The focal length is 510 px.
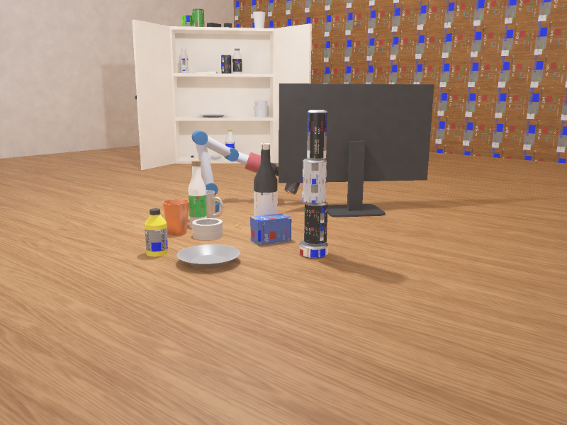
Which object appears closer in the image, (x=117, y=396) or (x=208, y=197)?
(x=117, y=396)

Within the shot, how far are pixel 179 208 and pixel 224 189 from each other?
810 millimetres

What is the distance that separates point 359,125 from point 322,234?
65.0 centimetres

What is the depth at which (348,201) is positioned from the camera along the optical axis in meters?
1.972

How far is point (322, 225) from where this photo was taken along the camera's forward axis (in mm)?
1434

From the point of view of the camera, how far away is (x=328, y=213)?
1.952 metres

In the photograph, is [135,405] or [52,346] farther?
[52,346]

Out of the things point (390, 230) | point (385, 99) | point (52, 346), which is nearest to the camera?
point (52, 346)

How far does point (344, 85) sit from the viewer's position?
1.882m

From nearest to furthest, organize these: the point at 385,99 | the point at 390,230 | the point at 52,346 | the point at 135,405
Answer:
the point at 135,405
the point at 52,346
the point at 390,230
the point at 385,99

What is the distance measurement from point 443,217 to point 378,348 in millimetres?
1092

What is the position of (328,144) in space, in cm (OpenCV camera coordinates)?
(17.1, -26.0, 192.5)

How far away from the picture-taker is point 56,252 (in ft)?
4.859

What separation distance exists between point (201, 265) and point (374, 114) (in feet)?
3.162

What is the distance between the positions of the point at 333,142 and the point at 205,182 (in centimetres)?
51.6

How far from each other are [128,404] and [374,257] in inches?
34.00

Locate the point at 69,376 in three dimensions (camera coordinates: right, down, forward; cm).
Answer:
(-35.6, 27.4, 84.3)

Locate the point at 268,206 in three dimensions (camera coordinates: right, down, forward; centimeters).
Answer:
(-4.9, -1.9, 161.3)

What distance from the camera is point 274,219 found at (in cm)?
156.3

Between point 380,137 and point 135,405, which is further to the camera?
point 380,137

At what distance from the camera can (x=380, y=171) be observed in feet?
6.501

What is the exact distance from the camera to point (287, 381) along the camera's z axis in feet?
2.731

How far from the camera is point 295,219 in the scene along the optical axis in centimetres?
188.2
